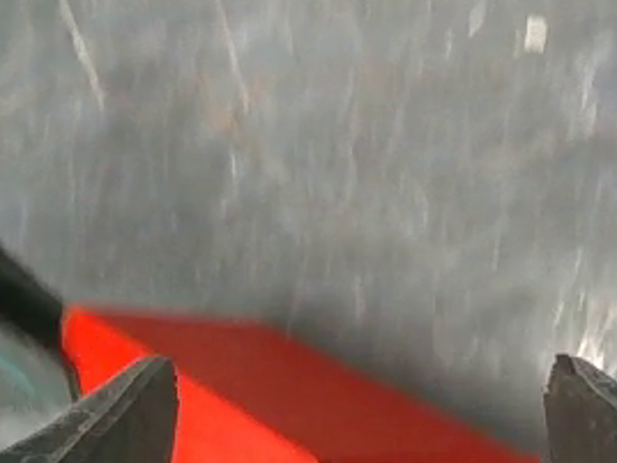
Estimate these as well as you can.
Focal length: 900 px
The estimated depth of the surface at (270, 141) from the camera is thirty-five centimetres.
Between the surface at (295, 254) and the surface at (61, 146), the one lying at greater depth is the surface at (61, 146).
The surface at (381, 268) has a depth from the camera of thirty-one centimetres.
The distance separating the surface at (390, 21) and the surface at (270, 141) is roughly seven centimetres.
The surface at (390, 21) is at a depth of thirty-two centimetres.
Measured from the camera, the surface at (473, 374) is twenty-eight centimetres away.
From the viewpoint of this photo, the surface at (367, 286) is thirty-one centimetres away.
